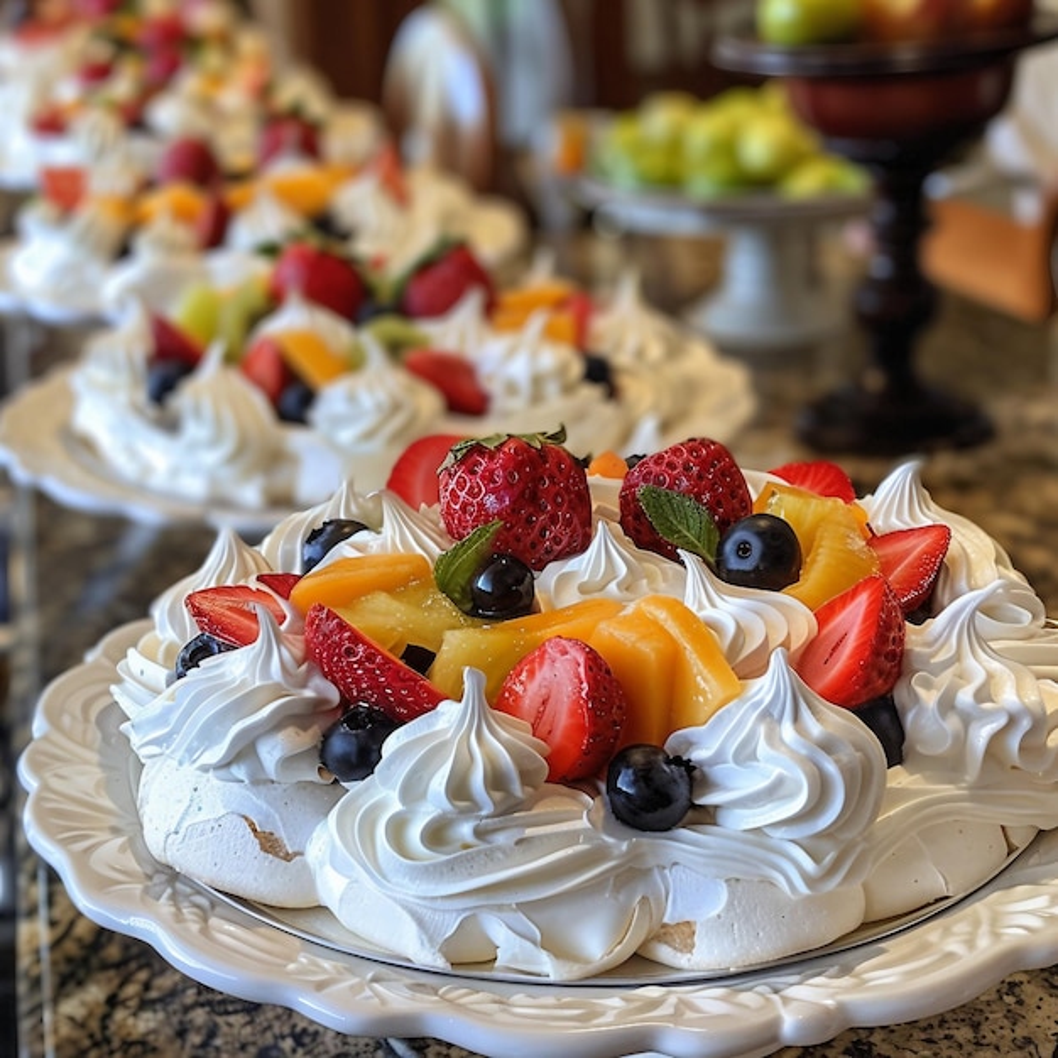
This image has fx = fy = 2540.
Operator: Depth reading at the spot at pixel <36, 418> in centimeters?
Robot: 84.1 centimetres
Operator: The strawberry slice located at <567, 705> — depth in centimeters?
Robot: 55.8 centimetres
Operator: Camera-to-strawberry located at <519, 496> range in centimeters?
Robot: 59.7 centimetres
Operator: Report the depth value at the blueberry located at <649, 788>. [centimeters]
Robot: 55.1 centimetres
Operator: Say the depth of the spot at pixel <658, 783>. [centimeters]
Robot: 55.1 centimetres
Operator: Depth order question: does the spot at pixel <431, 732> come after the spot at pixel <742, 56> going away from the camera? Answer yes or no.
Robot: No
